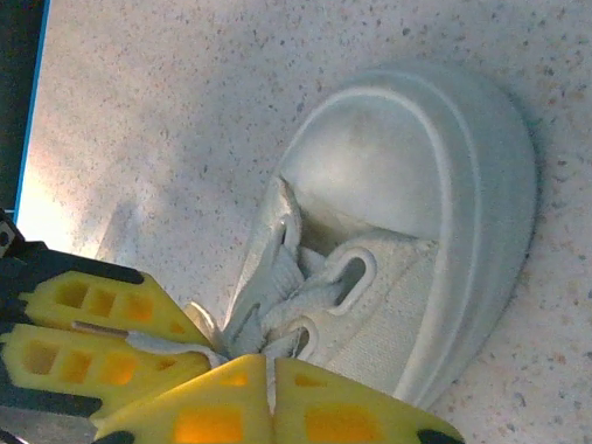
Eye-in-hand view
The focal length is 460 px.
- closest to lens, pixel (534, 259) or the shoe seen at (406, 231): The shoe seen at (406, 231)
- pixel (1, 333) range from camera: 14 cm
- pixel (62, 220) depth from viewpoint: 48 cm
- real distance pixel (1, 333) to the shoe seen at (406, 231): 13 cm
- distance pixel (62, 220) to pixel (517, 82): 46 cm
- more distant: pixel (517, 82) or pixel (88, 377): Pixel (517, 82)
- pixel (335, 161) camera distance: 15 cm
